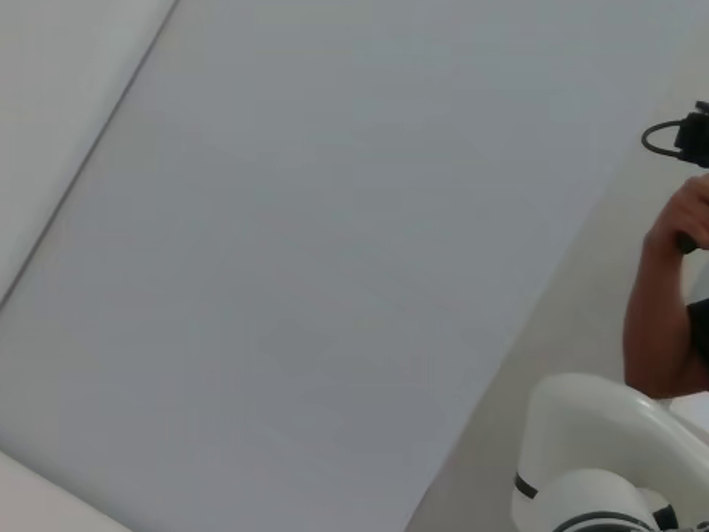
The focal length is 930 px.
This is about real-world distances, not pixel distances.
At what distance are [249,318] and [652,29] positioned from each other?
390 millimetres

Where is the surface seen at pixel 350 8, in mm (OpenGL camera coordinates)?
(-3, 206, -756)

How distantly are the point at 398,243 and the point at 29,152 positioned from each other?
288 millimetres

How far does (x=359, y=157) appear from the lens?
0.752 m

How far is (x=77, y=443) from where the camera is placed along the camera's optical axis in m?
0.769

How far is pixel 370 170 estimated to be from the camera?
752 millimetres

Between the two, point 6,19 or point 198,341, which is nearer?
point 6,19

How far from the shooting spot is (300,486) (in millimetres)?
756

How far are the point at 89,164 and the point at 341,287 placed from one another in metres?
0.227

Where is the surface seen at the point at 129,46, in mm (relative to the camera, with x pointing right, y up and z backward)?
(-179, 174, -752)

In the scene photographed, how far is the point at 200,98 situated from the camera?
0.761 metres

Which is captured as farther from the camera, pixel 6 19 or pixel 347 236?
pixel 347 236

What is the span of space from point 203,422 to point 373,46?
0.334 metres

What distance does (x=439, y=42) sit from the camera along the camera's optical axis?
751 mm

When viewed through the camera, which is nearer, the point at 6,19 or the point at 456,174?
the point at 6,19

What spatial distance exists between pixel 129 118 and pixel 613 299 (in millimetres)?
926

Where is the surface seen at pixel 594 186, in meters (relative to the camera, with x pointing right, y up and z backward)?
(0.189, 0.063, -0.742)

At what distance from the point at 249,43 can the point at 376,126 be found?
123 millimetres

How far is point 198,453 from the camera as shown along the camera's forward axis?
2.502 feet

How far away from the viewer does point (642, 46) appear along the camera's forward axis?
2.441 feet

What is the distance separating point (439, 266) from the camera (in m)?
0.747
